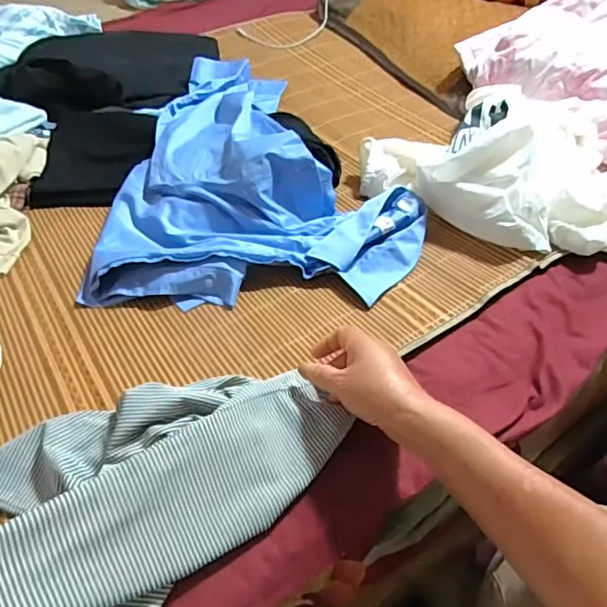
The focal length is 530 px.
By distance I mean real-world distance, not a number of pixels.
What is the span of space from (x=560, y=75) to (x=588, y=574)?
73.7 centimetres

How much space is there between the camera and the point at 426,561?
60.3 centimetres

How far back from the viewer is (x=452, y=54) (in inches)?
39.68

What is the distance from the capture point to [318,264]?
64.9 centimetres

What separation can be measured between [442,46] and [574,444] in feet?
2.566

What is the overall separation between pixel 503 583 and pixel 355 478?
0.146 meters

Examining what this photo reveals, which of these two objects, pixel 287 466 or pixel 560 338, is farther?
pixel 560 338

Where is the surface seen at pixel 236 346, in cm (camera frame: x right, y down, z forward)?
(-7.4, 4.7, 57.9)

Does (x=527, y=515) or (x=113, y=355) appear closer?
(x=527, y=515)

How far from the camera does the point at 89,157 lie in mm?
858

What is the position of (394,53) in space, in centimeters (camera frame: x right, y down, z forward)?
(19.0, -52.1, 109.5)

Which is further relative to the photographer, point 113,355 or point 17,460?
point 113,355

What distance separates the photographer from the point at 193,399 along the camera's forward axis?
473 mm

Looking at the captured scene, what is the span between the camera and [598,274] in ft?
2.087

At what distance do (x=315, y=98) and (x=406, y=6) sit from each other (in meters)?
0.316

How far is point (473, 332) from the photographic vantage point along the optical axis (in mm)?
590

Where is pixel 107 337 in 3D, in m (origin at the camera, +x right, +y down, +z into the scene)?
(-0.219, 0.038, 0.588)

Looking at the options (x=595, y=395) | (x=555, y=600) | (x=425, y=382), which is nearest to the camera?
(x=555, y=600)

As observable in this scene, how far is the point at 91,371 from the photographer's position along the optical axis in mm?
551

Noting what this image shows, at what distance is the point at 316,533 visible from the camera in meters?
0.445

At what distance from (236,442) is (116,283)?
0.273m

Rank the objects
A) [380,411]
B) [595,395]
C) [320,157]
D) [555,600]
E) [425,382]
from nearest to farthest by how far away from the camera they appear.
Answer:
1. [555,600]
2. [380,411]
3. [425,382]
4. [595,395]
5. [320,157]

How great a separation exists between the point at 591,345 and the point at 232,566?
437mm
